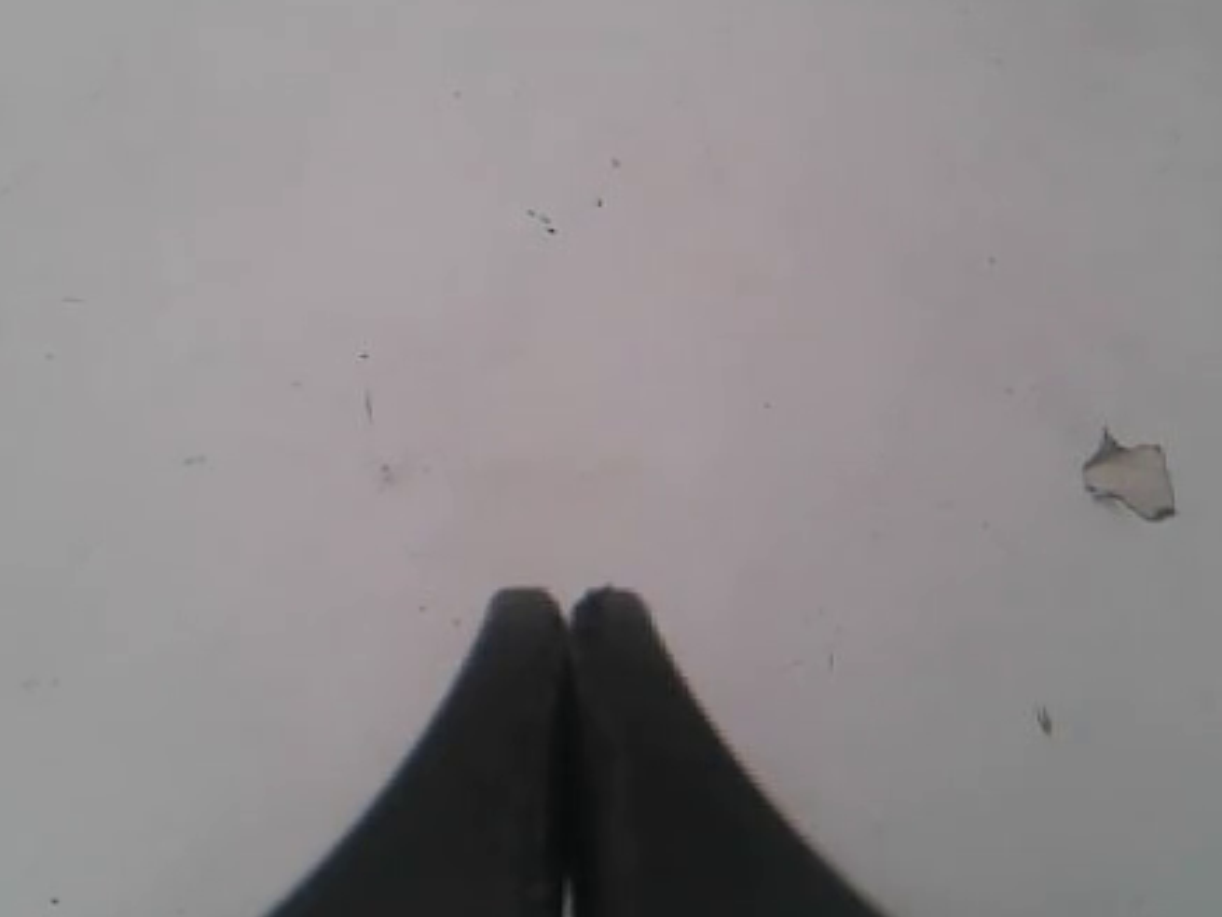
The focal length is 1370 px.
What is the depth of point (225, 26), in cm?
34.6
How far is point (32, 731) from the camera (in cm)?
22.3
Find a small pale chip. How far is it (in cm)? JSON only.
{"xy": [1128, 476], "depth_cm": 30.8}
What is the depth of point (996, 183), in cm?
36.7
